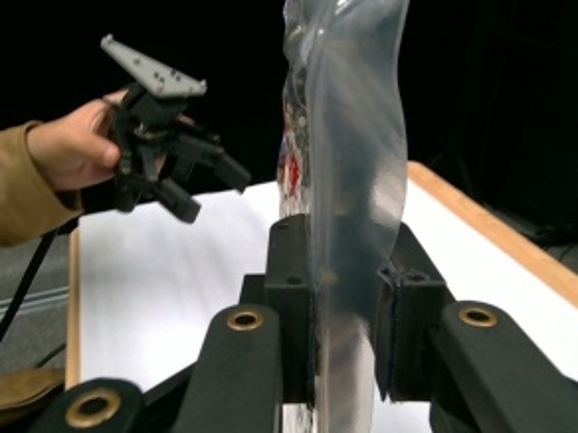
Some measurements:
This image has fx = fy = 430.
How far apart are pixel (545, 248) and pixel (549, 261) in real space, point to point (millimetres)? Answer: 1254
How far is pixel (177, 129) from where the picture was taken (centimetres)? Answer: 42.6
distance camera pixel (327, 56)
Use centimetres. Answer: 6.7
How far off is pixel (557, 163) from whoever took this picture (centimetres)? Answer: 149.6
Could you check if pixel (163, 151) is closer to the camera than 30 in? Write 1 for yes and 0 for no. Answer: 1
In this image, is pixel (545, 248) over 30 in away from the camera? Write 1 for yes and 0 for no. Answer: 1
